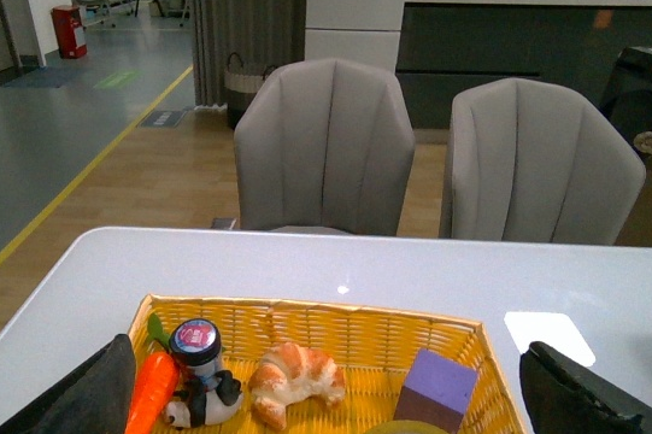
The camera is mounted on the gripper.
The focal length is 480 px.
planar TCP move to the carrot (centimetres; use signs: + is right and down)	-12.8, 26.9
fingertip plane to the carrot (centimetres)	22.7
